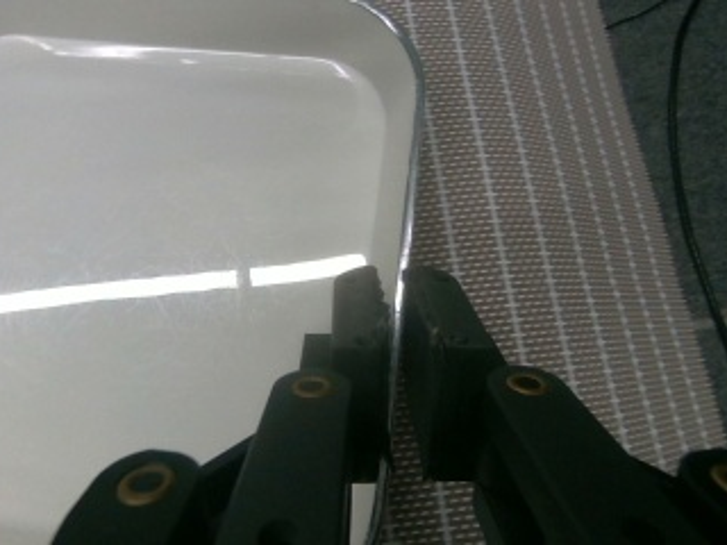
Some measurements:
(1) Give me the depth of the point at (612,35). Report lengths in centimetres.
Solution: The point at (612,35) sits about 93.0 centimetres away.
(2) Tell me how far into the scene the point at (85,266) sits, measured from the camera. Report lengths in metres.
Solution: It's about 0.126 metres away.
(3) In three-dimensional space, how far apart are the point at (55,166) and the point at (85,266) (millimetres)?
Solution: Somewhere around 33 millimetres.
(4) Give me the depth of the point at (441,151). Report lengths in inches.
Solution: I'd say 5.4 inches.
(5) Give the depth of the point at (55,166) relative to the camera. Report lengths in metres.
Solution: The depth is 0.136 metres.
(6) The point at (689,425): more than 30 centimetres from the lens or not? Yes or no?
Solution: no
